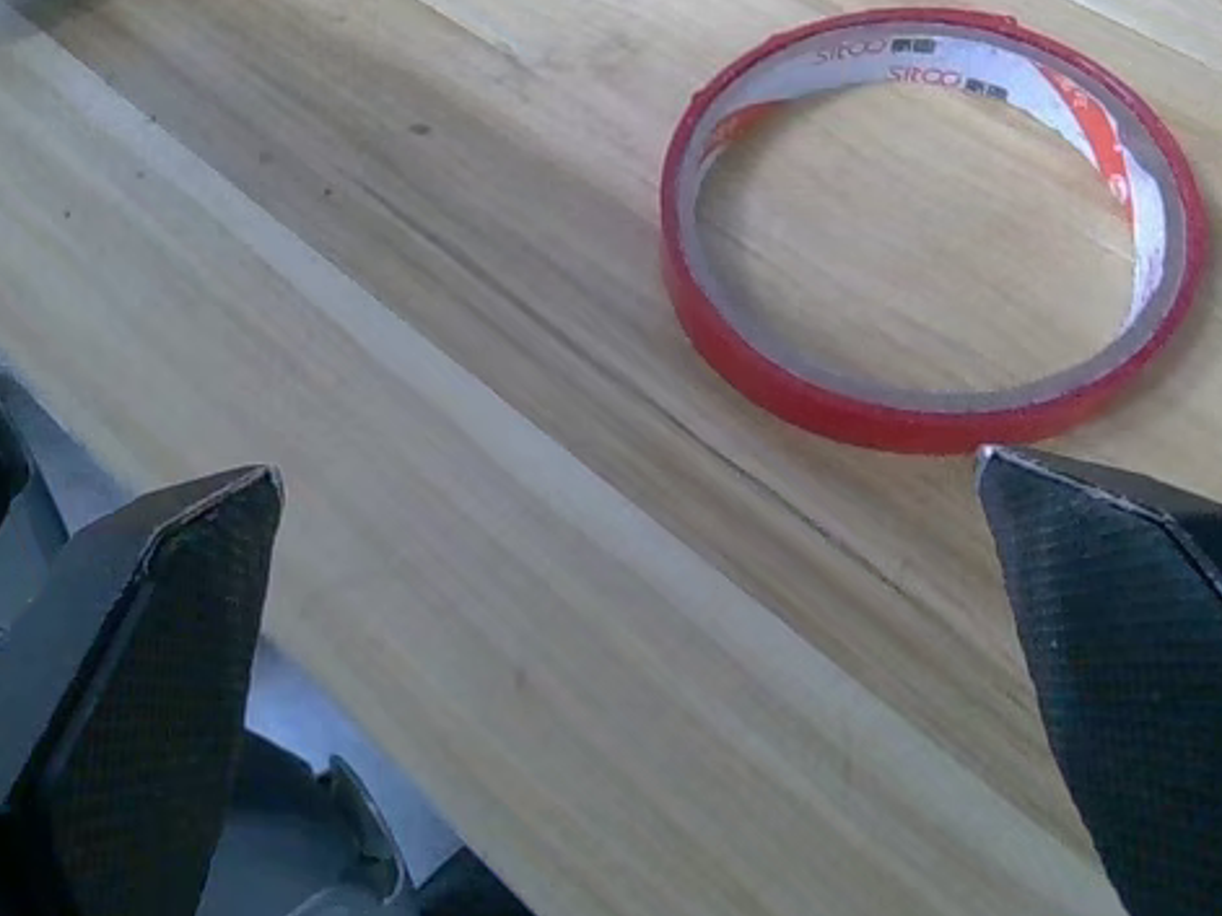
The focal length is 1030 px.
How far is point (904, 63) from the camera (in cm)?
19.9
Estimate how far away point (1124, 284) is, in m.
0.174
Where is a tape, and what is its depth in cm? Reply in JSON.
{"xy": [932, 224], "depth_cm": 18.0}
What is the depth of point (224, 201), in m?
0.202
